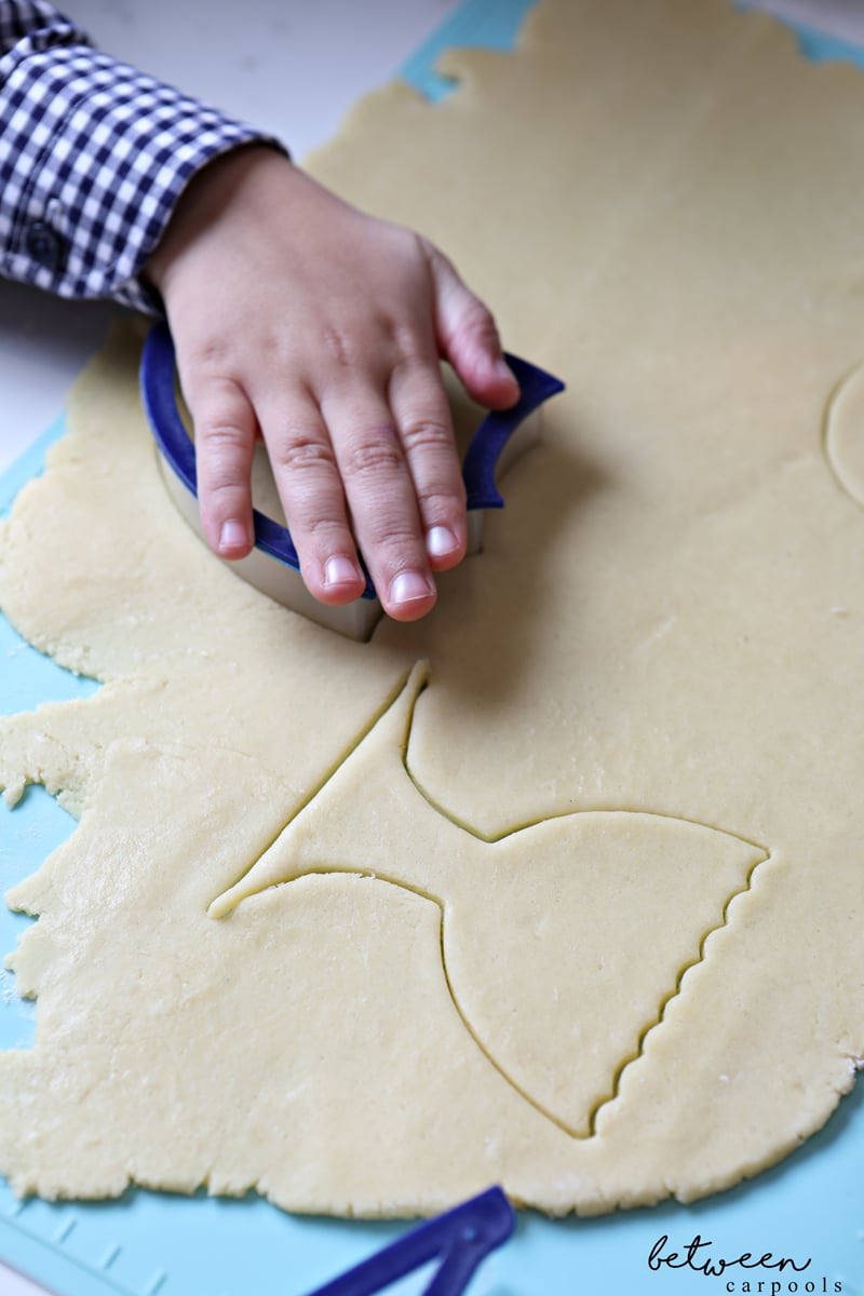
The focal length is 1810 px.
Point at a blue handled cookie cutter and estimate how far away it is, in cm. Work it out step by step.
Location: (277, 538)
Edges: (167, 484), (537, 436)
Apparent size = √((537 - 167)² + (484 - 436)²) = 373 px
Physical size ≈ 8.7 cm
Depth = focal length × physical size / apparent size = 1810 × 8.7 / 373 = 42.2 cm
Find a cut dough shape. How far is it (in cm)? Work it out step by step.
Location: (527, 915)
Edges: (306, 806), (675, 985)
Apparent size = √((675 - 306)² + (985 - 806)²) = 410 px
Physical size ≈ 8.6 cm
Depth = focal length × physical size / apparent size = 1810 × 8.6 / 410 = 38.0 cm
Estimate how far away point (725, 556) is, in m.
0.43
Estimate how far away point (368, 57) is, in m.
0.54
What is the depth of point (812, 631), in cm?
41.8
